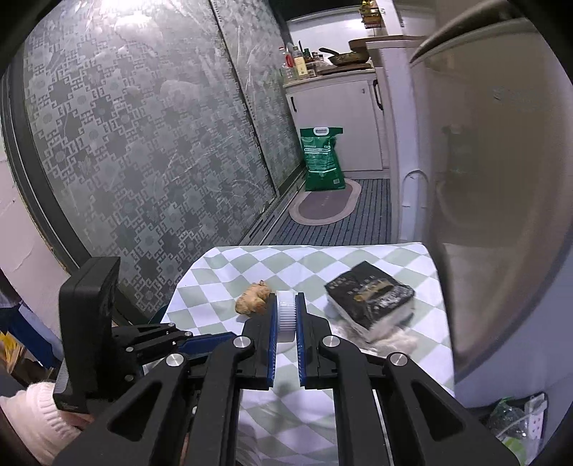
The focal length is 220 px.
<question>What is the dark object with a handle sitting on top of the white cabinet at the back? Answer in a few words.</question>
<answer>A frying pan</answer>
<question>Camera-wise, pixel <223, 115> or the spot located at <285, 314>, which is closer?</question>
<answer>spot located at <285, 314></answer>
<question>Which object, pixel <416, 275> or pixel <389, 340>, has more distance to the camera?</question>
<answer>pixel <416, 275></answer>
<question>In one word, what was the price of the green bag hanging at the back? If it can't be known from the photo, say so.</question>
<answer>Unknown</answer>
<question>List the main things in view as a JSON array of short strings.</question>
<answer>["black gripper", "checked tablecloth", "table", "black and white box-shaped item", "round brownish item", "green bag", "frying pan", "bottles", "white cabinet", "gray speckled wall panels"]</answer>
